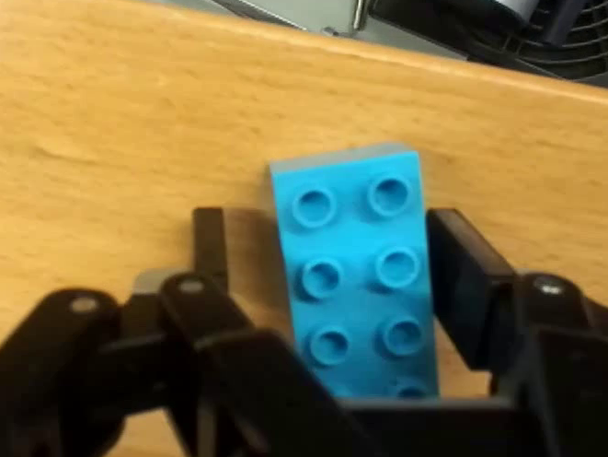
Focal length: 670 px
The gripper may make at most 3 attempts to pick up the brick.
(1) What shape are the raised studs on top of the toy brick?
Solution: Round, with hollow centres
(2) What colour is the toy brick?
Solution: The toy brick is bright blue.
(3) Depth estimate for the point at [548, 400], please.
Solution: 0.093 metres
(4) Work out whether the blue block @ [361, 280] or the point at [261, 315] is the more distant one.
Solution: The point at [261, 315]
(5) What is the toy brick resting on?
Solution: A wooden surface
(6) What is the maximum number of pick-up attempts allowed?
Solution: 3 attempts
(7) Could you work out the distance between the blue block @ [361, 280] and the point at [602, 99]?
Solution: 0.078 metres
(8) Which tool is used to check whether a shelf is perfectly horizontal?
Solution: A spirit level
